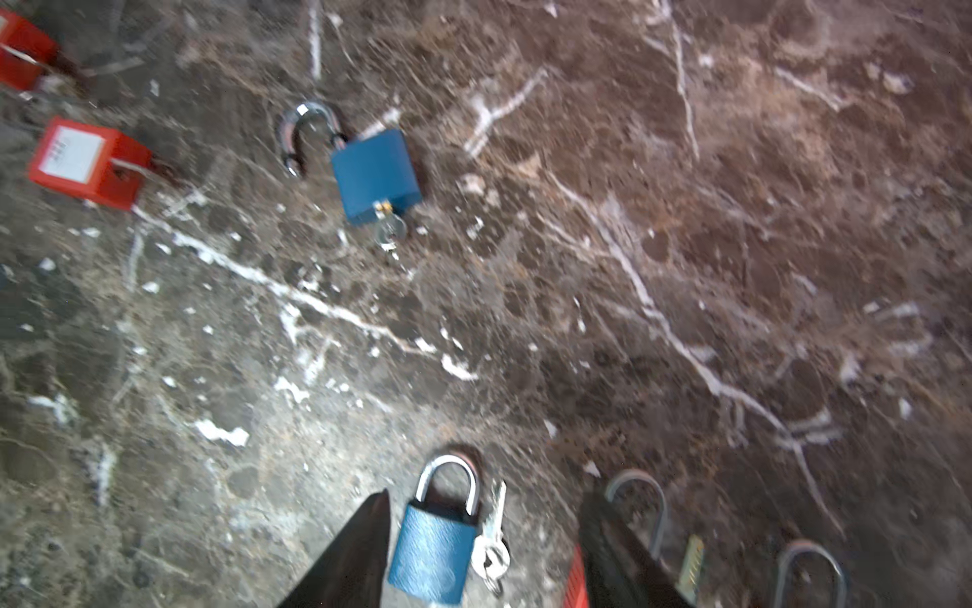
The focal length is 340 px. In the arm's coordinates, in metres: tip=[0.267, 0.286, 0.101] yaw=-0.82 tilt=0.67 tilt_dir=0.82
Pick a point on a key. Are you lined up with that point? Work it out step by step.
Key: pixel (491, 554)
Spot straight below the gripper: (487, 450)
Error right in the picture ≈ 0.001 m
Error up in the picture ≈ -0.047 m
Picture right, in the arm's axes = (cos(yaw), sin(yaw)) = (cos(-0.82), sin(-0.82)) = (0.682, -0.731)
Picture up, in the arm's axes = (-sin(yaw), cos(yaw)) = (0.731, 0.682)
Move = error right × picture right + error up × picture up = 0.001 × (0.682, -0.731) + (-0.047) × (0.731, 0.682) = (-0.034, -0.033) m
Goal = tip + move = (0.267, 0.286) + (-0.034, -0.033) = (0.233, 0.253) m
Distance to move = √((-0.034)² + (-0.033)²) = 0.047 m
Lined up (within 0.02 m)? 0.047 ≥ 0.02, so no
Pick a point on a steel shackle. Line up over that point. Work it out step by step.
Steel shackle: pixel (450, 459)
Spot straight below the gripper: (487, 450)
Error right in the picture ≈ -0.018 m
Error up in the picture ≈ -0.003 m
Picture right, in the arm's axes = (cos(yaw), sin(yaw)) = (cos(-0.82), sin(-0.82)) = (0.682, -0.731)
Picture up, in the arm's axes = (-sin(yaw), cos(yaw)) = (0.731, 0.682)
Move = error right × picture right + error up × picture up = -0.018 × (0.682, -0.731) + (-0.003) × (0.731, 0.682) = (-0.014, 0.011) m
Goal = tip + move = (0.267, 0.286) + (-0.014, 0.011) = (0.253, 0.297) m
Distance to move = √((-0.014)² + 0.011²) = 0.018 m
Already lined up (within 0.02 m)? 0.018 < 0.02, so yes
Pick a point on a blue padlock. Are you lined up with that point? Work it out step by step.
Blue padlock: pixel (433, 549)
Spot straight below the gripper: (487, 450)
Error right in the picture ≈ -0.025 m
Error up in the picture ≈ -0.041 m
Picture right, in the arm's axes = (cos(yaw), sin(yaw)) = (cos(-0.82), sin(-0.82)) = (0.682, -0.731)
Picture up, in the arm's axes = (-sin(yaw), cos(yaw)) = (0.731, 0.682)
Move = error right × picture right + error up × picture up = -0.025 × (0.682, -0.731) + (-0.041) × (0.731, 0.682) = (-0.047, -0.010) m
Goal = tip + move = (0.267, 0.286) + (-0.047, -0.010) = (0.220, 0.276) m
Distance to move = √((-0.047)² + (-0.010)²) = 0.048 m
Lined up (within 0.02 m)? 0.048 ≥ 0.02, so no
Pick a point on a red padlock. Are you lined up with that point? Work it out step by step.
Red padlock: pixel (89, 161)
Spot straight below the gripper: (487, 450)
Error right in the picture ≈ -0.225 m
Error up in the picture ≈ 0.149 m
Picture right, in the arm's axes = (cos(yaw), sin(yaw)) = (cos(-0.82), sin(-0.82)) = (0.682, -0.731)
Picture up, in the arm's axes = (-sin(yaw), cos(yaw)) = (0.731, 0.682)
Move = error right × picture right + error up × picture up = -0.225 × (0.682, -0.731) + 0.149 × (0.731, 0.682) = (-0.045, 0.266) m
Goal = tip + move = (0.267, 0.286) + (-0.045, 0.266) = (0.222, 0.552) m
Distance to move = √((-0.045)² + 0.266²) = 0.270 m
Lined up (within 0.02 m)? 0.270 ≥ 0.02, so no
